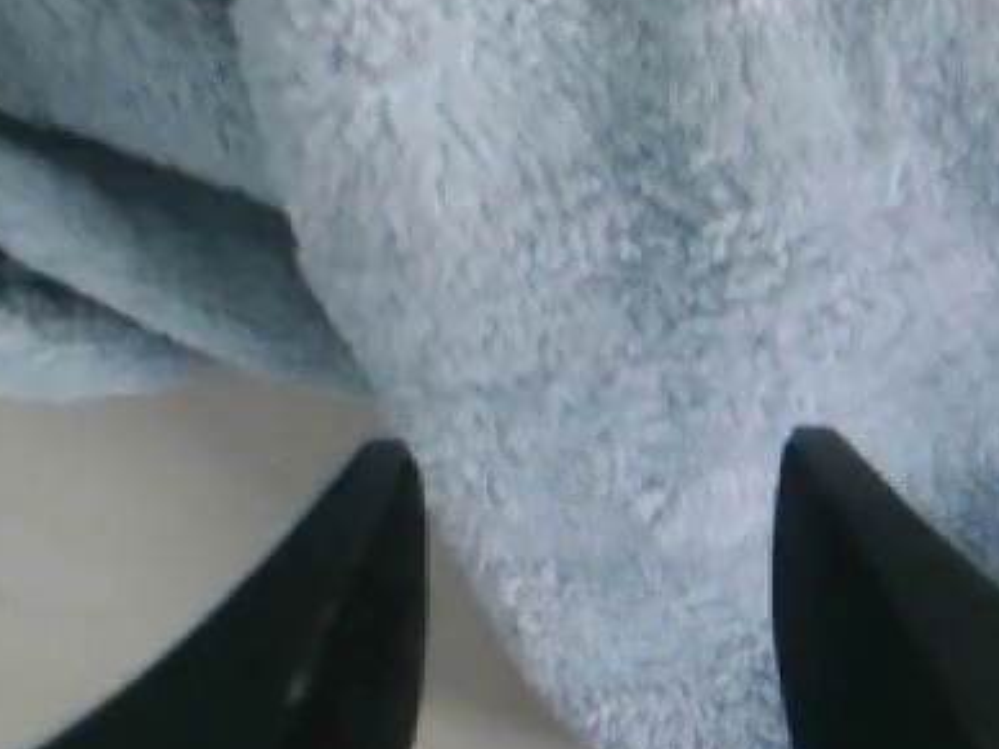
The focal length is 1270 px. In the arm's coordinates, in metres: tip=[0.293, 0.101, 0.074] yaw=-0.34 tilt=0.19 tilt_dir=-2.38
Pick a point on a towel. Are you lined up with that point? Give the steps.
Towel: pixel (351, 9)
Spot straight below the gripper: (613, 330)
Error right in the image: about -0.029 m
Error up in the image: about 0.036 m
Image right, in the arm's axes = (cos(yaw), sin(yaw)) = (cos(-0.34), sin(-0.34)) = (0.943, -0.333)
Image up, in the arm's axes = (-sin(yaw), cos(yaw)) = (0.333, 0.943)
Move = error right * image right + error up * image up = -0.029 * (0.943, -0.333) + 0.036 * (0.333, 0.943) = (-0.015, 0.044) m
Goal = tip + move = (0.293, 0.101) + (-0.015, 0.044) = (0.278, 0.145) m
Distance to move = sqrt((-0.015)^2 + 0.044^2) = 0.046 m
Lined up (within 0.02 m)? 0.046 >= 0.02, so no
